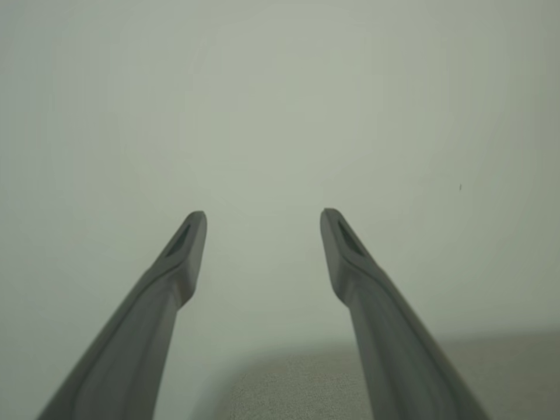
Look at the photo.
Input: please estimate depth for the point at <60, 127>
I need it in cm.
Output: Around 29.6 centimeters.
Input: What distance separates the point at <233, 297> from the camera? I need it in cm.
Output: Around 42.4 centimeters.
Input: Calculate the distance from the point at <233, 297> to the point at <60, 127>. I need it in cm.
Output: Around 31.3 centimeters.
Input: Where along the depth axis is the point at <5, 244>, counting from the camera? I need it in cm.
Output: Around 33.5 centimeters.
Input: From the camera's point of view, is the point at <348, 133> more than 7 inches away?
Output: Yes.
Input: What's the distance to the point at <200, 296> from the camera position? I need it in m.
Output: Around 0.415 meters.
